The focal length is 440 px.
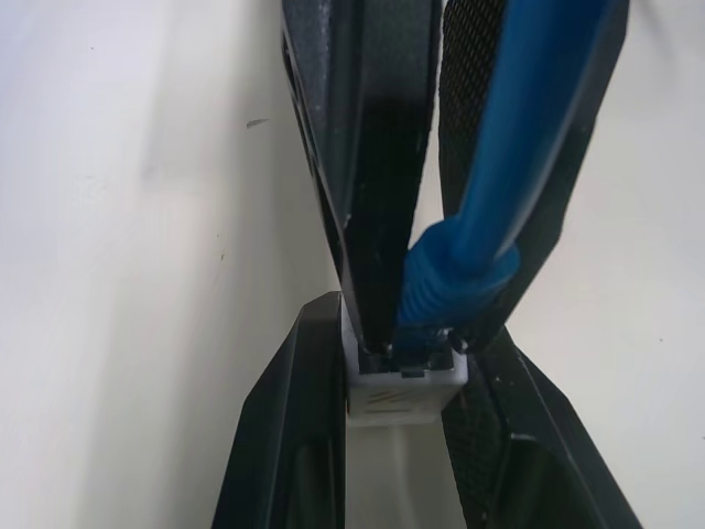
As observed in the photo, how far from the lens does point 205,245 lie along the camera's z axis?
12.3cm

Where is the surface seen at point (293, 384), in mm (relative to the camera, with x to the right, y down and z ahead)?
(-9, 18, 64)

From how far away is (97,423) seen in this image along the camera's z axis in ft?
0.33

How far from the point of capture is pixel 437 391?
0.237 ft

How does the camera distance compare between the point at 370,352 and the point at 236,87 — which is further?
the point at 236,87

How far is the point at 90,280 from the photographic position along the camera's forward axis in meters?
0.12

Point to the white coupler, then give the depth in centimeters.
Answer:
[404, 390], 7.1 centimeters

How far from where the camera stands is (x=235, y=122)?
0.472 ft

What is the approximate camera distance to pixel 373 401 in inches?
2.96

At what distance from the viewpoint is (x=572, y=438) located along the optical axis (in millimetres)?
60

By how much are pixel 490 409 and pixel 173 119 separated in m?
0.13

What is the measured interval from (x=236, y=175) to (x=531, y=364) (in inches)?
3.98

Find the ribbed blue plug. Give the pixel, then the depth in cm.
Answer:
(452, 289), 5.4 cm

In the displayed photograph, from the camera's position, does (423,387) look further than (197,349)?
No

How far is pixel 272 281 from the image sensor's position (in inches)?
4.63

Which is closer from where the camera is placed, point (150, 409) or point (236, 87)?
point (150, 409)

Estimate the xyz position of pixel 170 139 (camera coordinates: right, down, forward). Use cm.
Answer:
(-5.9, -4.1, 14.1)
